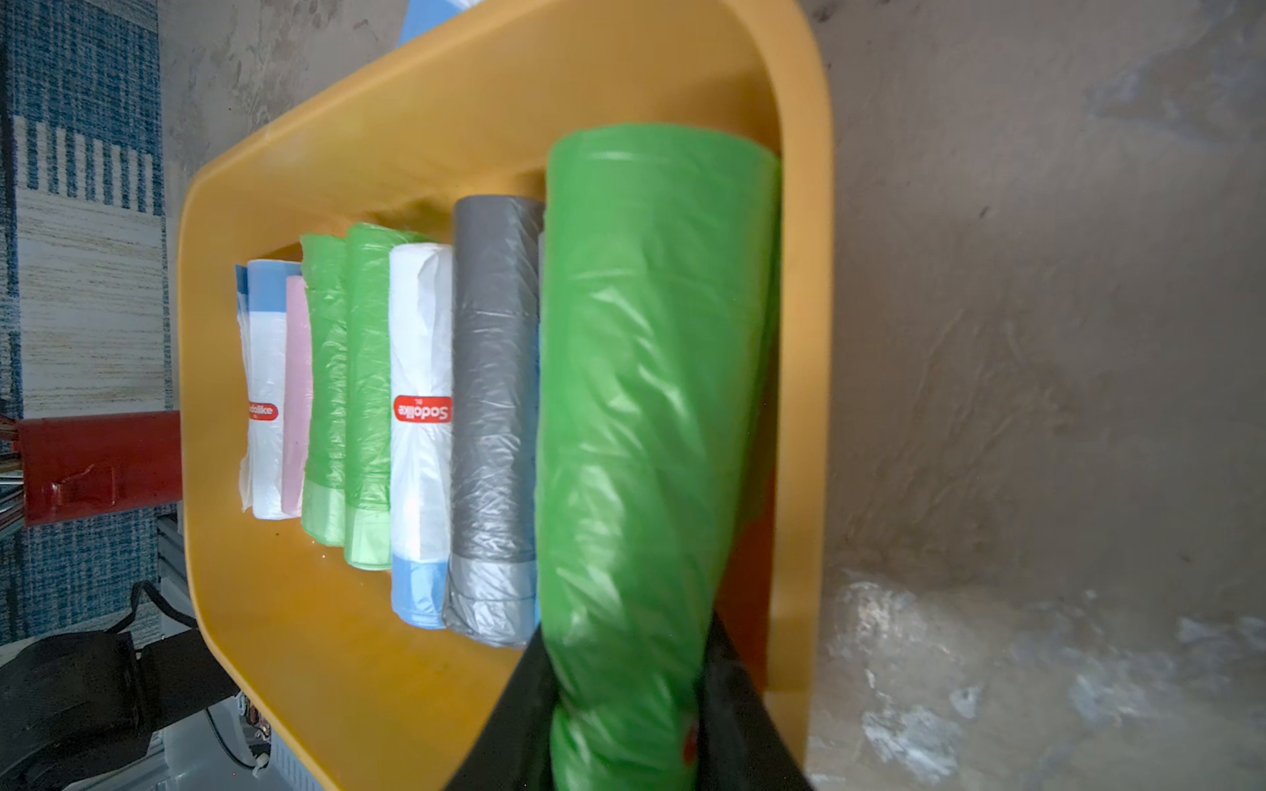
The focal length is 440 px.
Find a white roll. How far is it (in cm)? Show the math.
Position in the image: (419, 322)
Endpoints: (421, 243), (421, 627)
Apparent size = 627 − 243 = 384 px
Physical size ≈ 14.7 cm
Depth = focal length × physical size ÷ apparent size = 440 × 14.7 ÷ 384 = 16.8 cm
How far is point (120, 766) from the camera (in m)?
0.315
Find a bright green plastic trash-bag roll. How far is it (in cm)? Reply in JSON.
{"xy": [661, 215], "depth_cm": 8.1}
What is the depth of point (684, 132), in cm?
8.1
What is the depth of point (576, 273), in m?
0.086
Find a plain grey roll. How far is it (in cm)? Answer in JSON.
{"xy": [490, 597], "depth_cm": 15.5}
